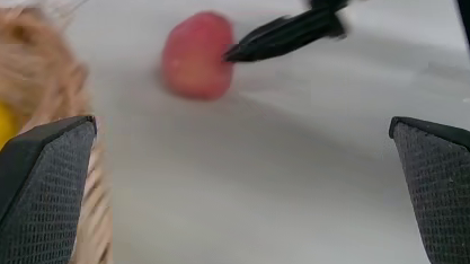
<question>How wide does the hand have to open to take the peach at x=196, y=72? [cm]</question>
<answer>4.4 cm</answer>
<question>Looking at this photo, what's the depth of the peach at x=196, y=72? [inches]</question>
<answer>12.7 in</answer>
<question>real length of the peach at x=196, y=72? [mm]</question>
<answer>64 mm</answer>
